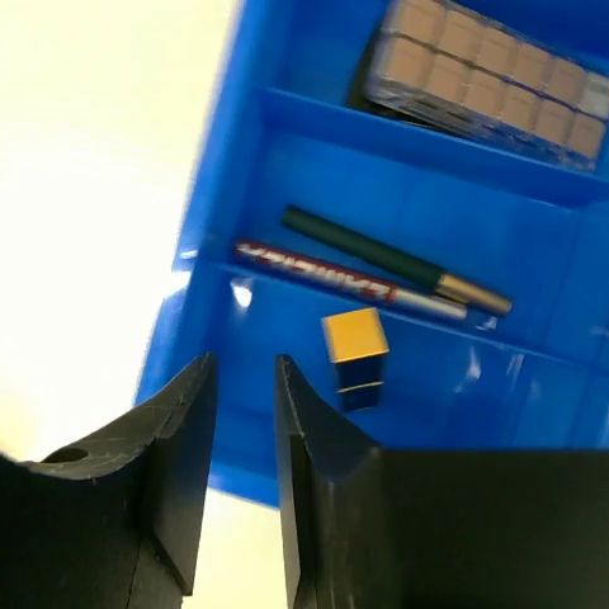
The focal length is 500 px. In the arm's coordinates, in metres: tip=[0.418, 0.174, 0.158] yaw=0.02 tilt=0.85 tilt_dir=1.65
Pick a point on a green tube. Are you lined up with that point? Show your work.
Green tube: at (400, 263)
Spot straight below the gripper: (271, 328)
Error right in the picture ≈ 0.070 m
Error up in the picture ≈ 0.038 m
Picture right, in the arm's axes = (cos(yaw), sin(yaw)) = (cos(0.02), sin(0.02)) = (1.000, 0.020)
Picture up, in the arm's axes = (-sin(yaw), cos(yaw)) = (-0.020, 1.000)
Move = error right * picture right + error up * picture up = 0.070 * (1.000, 0.020) + 0.038 * (-0.020, 1.000) = (0.069, 0.039) m
New position = tip + move = (0.418, 0.174) + (0.069, 0.039) = (0.487, 0.213) m
Distance to move = sqrt(0.069^2 + 0.039^2) = 0.079 m
Lined up (within 0.02 m)? 0.079 >= 0.02, so no
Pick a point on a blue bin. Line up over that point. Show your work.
Blue bin: at (563, 240)
Spot straight below the gripper: (271, 328)
Error right in the picture ≈ 0.161 m
Error up in the picture ≈ 0.051 m
Picture right, in the arm's axes = (cos(yaw), sin(yaw)) = (cos(0.02), sin(0.02)) = (1.000, 0.020)
Picture up, in the arm's axes = (-sin(yaw), cos(yaw)) = (-0.020, 1.000)
Move = error right * picture right + error up * picture up = 0.161 * (1.000, 0.020) + 0.051 * (-0.020, 1.000) = (0.160, 0.054) m
New position = tip + move = (0.418, 0.174) + (0.160, 0.054) = (0.578, 0.228) m
Distance to move = sqrt(0.160^2 + 0.054^2) = 0.169 m
Lined up before the move (within 0.02 m)? 0.169 >= 0.02, so no
